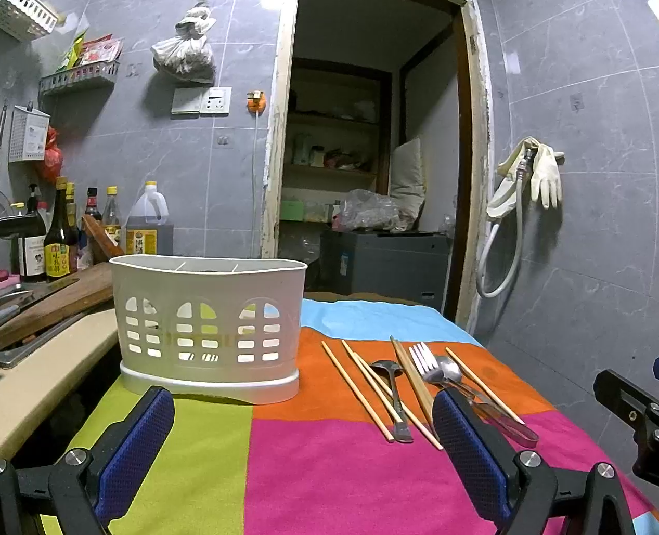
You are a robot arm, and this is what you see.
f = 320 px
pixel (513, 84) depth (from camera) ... 91.4 cm.
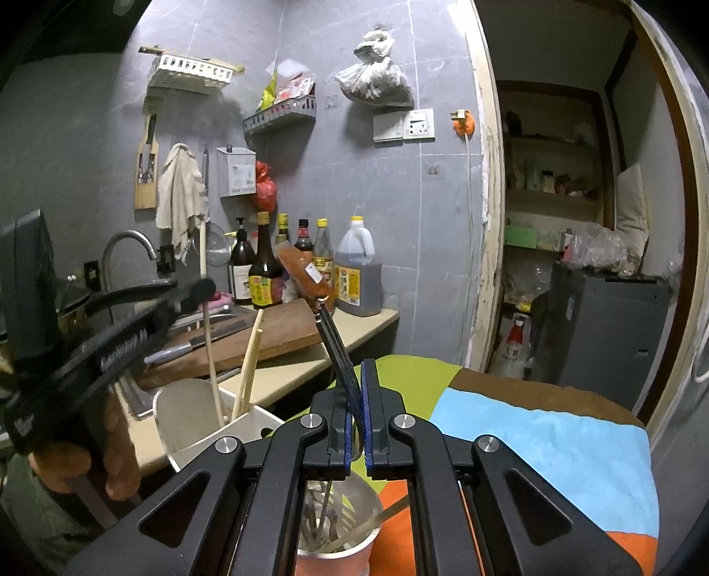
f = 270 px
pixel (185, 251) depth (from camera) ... 65.0 cm.
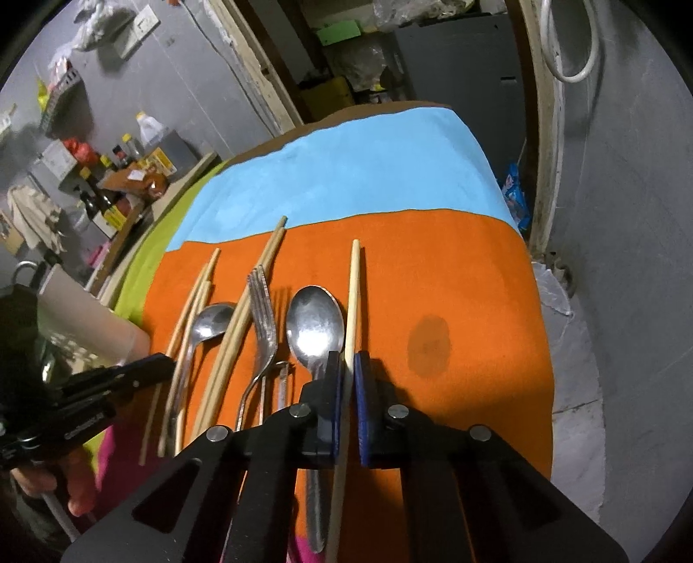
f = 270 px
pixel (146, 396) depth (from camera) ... 16.4 cm.
